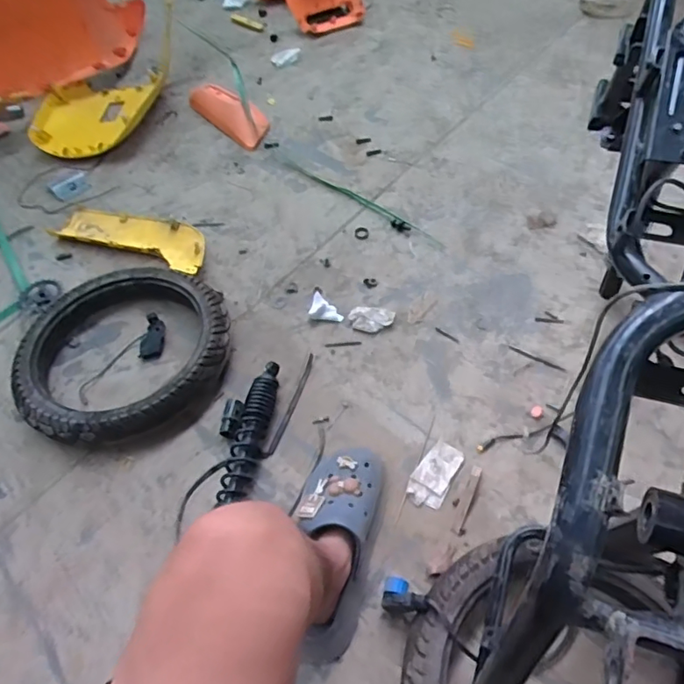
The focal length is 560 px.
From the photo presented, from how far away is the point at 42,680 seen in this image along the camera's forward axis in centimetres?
70.7

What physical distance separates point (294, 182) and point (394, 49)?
630mm

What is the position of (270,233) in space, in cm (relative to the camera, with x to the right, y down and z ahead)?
(-14.9, -22.6, 116.6)

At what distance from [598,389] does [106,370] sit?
32.22 inches

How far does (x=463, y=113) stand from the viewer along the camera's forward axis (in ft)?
4.42

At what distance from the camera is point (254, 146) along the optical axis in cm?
134.2

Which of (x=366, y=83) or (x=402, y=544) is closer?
(x=402, y=544)

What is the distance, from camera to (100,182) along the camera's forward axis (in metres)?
1.27

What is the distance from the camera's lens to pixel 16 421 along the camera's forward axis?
0.88 metres

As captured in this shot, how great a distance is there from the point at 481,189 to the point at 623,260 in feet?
2.75

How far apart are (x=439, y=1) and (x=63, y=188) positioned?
4.200ft

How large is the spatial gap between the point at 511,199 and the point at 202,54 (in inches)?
39.35

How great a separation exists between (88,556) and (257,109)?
43.30 inches

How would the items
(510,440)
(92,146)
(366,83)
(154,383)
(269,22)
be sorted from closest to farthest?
(510,440), (154,383), (92,146), (366,83), (269,22)

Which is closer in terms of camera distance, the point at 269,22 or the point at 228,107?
the point at 228,107

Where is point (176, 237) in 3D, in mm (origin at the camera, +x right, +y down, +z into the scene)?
(-334, -212, 1128)

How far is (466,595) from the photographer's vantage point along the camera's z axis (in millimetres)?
669

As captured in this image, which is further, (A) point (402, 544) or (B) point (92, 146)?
(B) point (92, 146)

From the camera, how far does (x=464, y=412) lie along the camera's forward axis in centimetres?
88.5

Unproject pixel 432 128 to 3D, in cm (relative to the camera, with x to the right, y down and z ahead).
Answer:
(21.5, -50.5, 132.1)

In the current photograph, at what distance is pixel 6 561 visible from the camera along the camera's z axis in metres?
0.77

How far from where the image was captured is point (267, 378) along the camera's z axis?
90.4 centimetres

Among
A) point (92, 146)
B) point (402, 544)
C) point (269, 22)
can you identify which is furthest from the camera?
point (269, 22)
